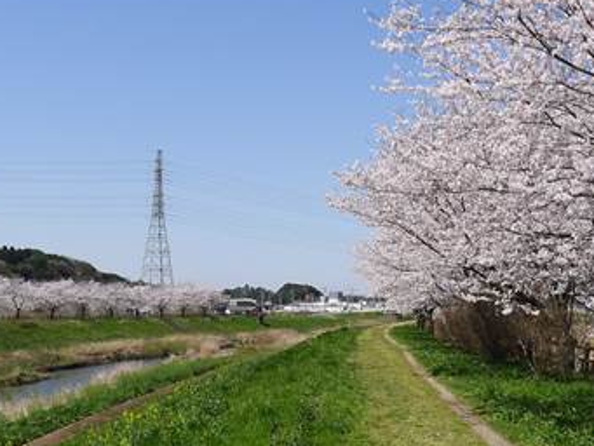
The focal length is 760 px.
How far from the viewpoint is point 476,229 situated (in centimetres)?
1777

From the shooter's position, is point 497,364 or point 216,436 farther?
point 497,364

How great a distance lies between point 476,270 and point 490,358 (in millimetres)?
6561

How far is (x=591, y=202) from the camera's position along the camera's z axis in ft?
38.9

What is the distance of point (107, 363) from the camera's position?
54.1 m

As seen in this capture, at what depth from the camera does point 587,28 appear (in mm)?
10423

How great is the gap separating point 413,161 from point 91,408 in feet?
41.7

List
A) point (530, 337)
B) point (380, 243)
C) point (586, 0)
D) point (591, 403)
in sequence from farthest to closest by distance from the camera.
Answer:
point (380, 243), point (530, 337), point (591, 403), point (586, 0)

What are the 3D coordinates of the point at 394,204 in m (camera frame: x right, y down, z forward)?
(3.40, -0.63, 26.01)

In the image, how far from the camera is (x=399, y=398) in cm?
1813

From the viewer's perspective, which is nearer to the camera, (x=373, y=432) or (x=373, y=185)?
(x=373, y=432)

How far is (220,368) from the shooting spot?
119 ft

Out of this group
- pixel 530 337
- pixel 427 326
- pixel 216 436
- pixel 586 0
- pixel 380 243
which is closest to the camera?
pixel 586 0

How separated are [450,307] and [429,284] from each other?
7572 mm

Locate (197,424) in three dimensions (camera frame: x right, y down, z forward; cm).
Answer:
(-184, 380, 1449)

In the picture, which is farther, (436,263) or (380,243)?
(380,243)

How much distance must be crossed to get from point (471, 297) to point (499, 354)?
6.13m

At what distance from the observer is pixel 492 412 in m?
15.0

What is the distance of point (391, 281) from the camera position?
1774 inches

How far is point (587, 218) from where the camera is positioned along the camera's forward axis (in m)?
13.0

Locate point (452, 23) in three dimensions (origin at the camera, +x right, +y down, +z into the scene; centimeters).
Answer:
(244, -313, 1178)

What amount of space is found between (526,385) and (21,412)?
16150 millimetres

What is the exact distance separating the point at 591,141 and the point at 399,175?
40.8 ft
